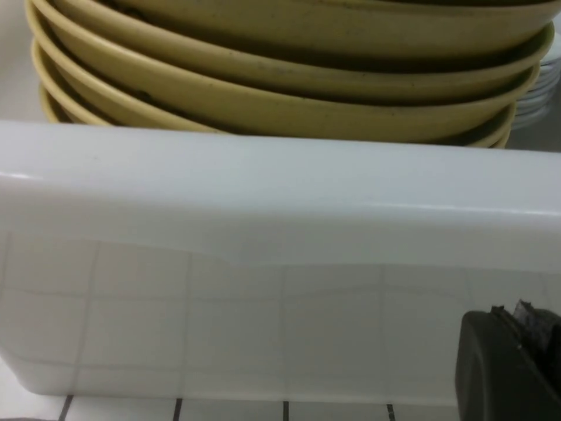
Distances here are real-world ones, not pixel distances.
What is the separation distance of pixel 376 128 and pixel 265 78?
0.128 feet

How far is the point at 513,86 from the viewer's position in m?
0.192

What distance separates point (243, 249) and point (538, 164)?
0.270 ft

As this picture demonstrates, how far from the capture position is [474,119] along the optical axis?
0.187 m

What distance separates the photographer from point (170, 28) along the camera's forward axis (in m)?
0.160

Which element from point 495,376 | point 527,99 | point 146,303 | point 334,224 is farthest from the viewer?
point 527,99

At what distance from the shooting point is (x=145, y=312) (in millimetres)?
195

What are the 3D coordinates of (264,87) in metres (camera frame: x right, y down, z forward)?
(-0.005, -0.037, 0.160)

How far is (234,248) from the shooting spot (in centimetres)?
13.0

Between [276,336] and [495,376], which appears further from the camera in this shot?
[276,336]

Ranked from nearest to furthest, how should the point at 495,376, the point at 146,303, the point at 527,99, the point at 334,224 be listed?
1. the point at 495,376
2. the point at 334,224
3. the point at 146,303
4. the point at 527,99

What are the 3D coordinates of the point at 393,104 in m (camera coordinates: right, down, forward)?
(0.036, -0.033, 0.166)

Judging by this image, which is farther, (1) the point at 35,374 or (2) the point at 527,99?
(2) the point at 527,99

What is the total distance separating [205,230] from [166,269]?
0.051 m

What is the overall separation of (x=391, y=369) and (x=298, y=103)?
0.410 feet

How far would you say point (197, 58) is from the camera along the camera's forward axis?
15.7cm

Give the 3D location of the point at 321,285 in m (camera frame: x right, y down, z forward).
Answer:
(0.014, 0.025, 0.175)

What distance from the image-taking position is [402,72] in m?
0.161

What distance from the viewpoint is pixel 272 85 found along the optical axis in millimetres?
158

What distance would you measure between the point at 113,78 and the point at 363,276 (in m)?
0.105

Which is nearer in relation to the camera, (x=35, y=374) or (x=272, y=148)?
(x=272, y=148)

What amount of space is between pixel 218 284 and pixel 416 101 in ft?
0.289

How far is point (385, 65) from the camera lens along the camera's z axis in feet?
0.519
